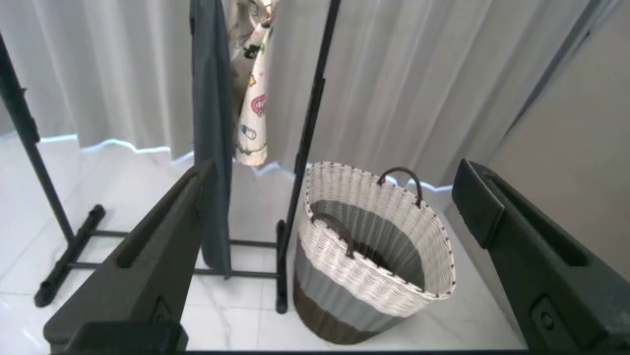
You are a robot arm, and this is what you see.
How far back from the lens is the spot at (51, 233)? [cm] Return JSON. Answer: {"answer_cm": 110.8}
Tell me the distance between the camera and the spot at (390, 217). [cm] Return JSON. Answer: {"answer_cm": 102.5}
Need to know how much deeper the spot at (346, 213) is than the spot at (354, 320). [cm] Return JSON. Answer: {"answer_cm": 22.4}
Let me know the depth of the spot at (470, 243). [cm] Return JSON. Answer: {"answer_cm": 147.6}
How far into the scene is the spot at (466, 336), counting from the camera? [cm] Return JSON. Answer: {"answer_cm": 113.6}
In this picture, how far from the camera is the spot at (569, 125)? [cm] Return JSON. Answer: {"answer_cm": 115.6}
